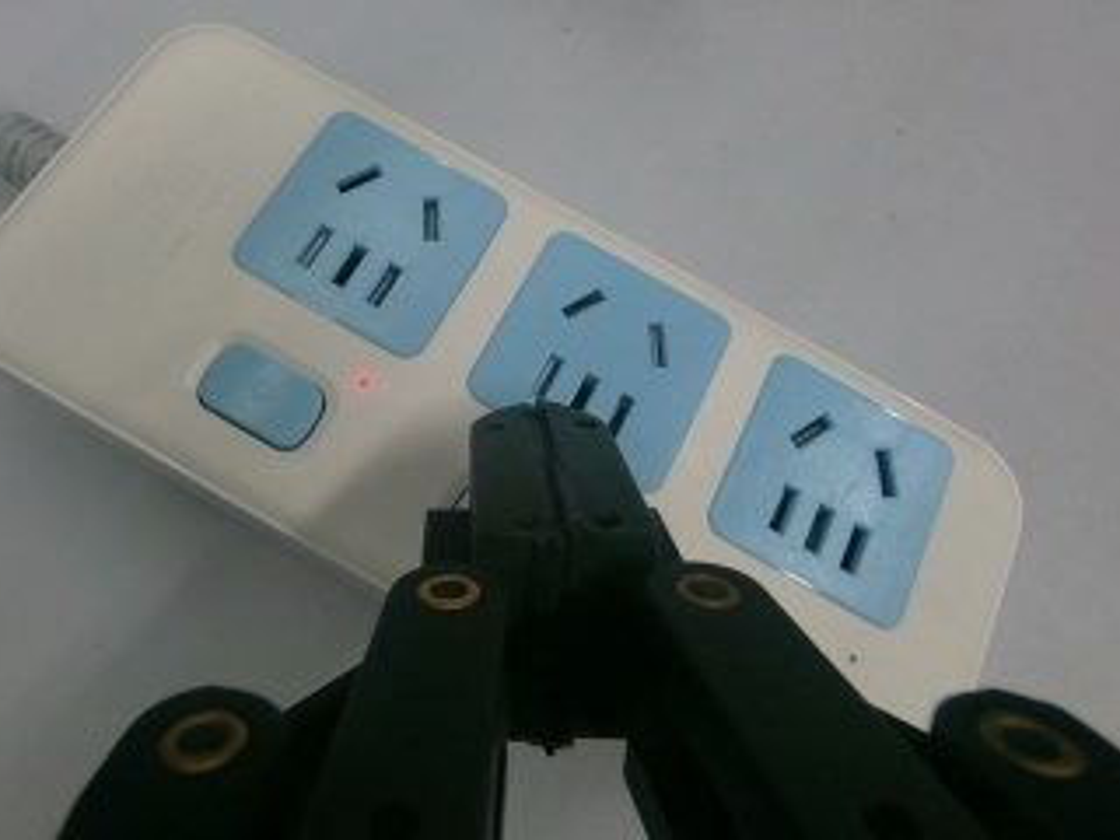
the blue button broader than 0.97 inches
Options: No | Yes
No
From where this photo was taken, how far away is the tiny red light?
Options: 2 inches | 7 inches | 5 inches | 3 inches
5 inches
